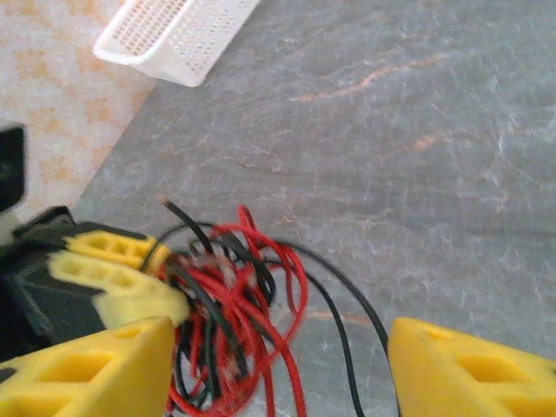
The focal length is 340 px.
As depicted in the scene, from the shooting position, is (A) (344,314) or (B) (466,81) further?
(B) (466,81)

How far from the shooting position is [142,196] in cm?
51.0

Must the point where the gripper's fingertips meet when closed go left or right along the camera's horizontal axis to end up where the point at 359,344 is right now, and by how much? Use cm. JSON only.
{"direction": "right", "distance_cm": 6.0}

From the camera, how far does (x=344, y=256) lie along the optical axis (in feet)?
0.992

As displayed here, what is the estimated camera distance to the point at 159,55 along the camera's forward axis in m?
0.467

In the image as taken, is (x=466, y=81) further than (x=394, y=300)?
Yes

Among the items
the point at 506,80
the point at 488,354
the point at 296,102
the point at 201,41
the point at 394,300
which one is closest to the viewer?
the point at 488,354

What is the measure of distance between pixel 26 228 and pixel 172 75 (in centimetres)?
39.7

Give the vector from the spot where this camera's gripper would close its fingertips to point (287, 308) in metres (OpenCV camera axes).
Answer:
(0.005, 0.059, 0.217)

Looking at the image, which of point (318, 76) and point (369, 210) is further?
point (318, 76)

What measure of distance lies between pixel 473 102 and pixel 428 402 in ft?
0.994

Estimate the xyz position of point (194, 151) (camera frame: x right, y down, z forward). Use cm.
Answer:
(-12.7, -7.8, 49.2)

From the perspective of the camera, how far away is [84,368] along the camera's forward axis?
0.072 m

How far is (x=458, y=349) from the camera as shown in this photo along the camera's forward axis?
72 mm

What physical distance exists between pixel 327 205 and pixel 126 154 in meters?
0.418

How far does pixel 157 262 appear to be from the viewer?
0.568ft

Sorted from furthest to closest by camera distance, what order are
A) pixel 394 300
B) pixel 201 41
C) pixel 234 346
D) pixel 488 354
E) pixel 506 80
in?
pixel 201 41 → pixel 506 80 → pixel 394 300 → pixel 234 346 → pixel 488 354

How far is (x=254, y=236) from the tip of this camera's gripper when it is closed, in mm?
75

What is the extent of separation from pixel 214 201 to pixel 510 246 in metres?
0.309

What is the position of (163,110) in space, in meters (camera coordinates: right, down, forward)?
(-0.206, -0.166, 0.591)

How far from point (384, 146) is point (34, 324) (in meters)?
0.299

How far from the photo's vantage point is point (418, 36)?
36.8 cm

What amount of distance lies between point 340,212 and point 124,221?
13.53 inches

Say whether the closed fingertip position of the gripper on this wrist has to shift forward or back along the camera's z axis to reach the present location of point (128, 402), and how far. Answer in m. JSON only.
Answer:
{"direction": "back", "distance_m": 0.026}

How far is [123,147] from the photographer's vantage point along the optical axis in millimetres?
610

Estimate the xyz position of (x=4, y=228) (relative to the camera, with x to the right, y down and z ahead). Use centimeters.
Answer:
(-14.0, 1.2, 17.0)

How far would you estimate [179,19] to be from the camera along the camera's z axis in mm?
461
